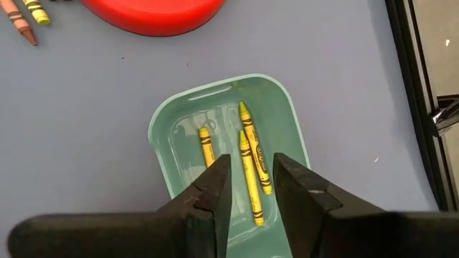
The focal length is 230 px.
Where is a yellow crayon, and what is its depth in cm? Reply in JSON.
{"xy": [246, 153], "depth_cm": 21.3}
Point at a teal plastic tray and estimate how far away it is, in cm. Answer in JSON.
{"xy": [203, 107], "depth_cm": 20.6}
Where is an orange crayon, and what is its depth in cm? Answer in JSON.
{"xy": [15, 15], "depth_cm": 16.8}
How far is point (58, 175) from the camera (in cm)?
18.0
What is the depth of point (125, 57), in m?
0.19
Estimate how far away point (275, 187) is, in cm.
10.1
